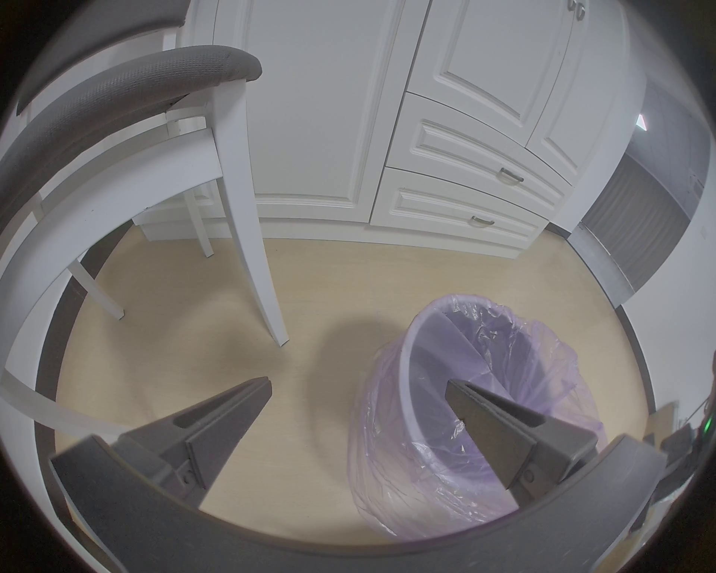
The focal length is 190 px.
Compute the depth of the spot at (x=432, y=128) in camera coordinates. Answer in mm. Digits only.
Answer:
353
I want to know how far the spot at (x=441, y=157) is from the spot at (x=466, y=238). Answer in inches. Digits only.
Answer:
14.0
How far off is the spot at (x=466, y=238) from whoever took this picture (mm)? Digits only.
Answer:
667
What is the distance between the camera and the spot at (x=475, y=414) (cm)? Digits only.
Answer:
6.3
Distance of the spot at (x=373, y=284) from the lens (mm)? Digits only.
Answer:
540
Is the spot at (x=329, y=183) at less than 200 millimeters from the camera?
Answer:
no
